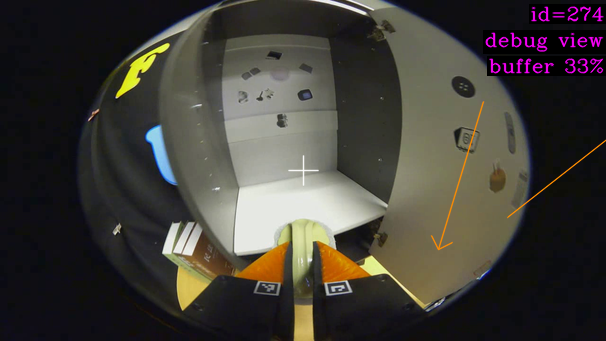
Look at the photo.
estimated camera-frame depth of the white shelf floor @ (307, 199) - 0.387 meters.
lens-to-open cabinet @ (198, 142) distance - 0.194 meters.
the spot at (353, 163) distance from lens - 0.452 meters.
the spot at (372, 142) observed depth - 0.344 meters.
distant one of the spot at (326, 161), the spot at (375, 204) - The spot at (326, 161).
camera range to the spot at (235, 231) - 0.273 meters.
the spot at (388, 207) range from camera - 0.297 meters.
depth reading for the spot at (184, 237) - 0.300 meters.
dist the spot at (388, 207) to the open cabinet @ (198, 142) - 0.402 meters.
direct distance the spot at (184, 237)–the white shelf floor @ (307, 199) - 0.390 meters.
